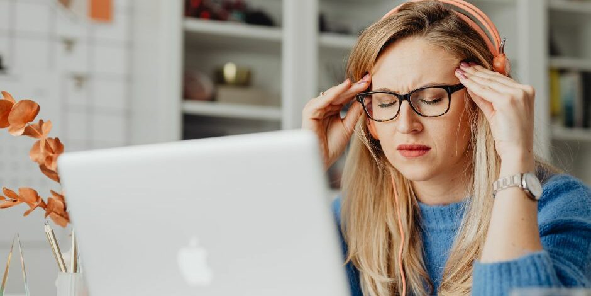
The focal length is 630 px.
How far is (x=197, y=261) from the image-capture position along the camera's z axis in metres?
0.73

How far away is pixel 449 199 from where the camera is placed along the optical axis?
143 cm

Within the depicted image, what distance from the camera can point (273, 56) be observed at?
9.84 ft

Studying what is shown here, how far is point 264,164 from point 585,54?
3.11 metres

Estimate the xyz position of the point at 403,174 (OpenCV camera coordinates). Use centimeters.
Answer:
(22, 5, 130)

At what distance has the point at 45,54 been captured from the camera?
263 centimetres

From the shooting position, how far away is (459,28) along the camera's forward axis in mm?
1343

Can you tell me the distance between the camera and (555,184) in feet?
4.17

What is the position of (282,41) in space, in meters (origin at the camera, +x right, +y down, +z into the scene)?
(-0.06, -0.47, 2.80)

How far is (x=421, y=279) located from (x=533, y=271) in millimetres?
434

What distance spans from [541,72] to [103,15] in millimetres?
2033

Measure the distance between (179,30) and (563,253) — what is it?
1921 millimetres

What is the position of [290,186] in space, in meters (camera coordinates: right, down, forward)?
(-0.01, 0.04, 0.67)

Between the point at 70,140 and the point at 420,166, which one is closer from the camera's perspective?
the point at 420,166

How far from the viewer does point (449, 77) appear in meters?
1.28

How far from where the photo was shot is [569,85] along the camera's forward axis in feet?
10.1

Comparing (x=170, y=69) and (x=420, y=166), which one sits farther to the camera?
(x=170, y=69)

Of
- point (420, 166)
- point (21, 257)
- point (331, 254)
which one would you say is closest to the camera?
point (331, 254)

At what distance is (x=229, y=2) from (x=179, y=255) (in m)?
2.21

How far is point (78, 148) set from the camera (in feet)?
8.71

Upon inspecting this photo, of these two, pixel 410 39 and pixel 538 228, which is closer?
pixel 538 228

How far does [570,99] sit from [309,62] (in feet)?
4.34

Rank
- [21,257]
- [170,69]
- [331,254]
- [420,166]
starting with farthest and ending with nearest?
[170,69] > [420,166] > [21,257] > [331,254]
